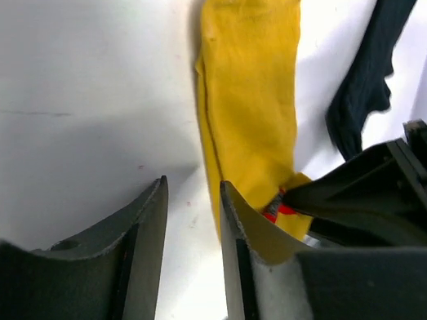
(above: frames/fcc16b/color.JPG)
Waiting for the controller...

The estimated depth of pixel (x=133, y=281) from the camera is 7.8 cm.
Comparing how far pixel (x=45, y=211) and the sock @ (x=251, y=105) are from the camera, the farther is the sock @ (x=251, y=105).
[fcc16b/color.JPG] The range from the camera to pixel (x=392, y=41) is 32.3 cm.
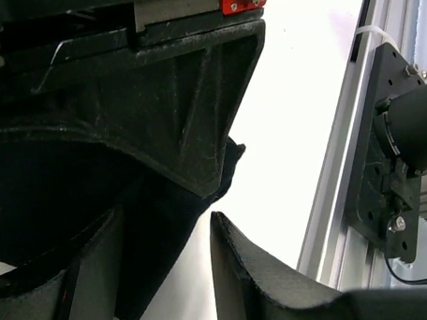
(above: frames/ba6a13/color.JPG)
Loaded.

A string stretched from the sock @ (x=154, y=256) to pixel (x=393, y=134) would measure 21.6 cm.
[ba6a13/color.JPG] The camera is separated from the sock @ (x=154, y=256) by 16.5 cm.
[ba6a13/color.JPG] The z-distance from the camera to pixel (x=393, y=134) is 29.1 cm.
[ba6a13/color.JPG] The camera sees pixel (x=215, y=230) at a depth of 13.3 cm.
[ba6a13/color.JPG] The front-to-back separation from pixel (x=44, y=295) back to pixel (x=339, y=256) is 17.9 cm.
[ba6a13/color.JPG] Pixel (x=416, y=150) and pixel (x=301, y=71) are 10.2 cm apart.
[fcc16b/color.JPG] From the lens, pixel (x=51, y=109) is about 10.2 cm away.
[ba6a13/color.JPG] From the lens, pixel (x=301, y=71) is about 28.7 cm away.
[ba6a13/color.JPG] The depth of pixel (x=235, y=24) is 11.3 cm.
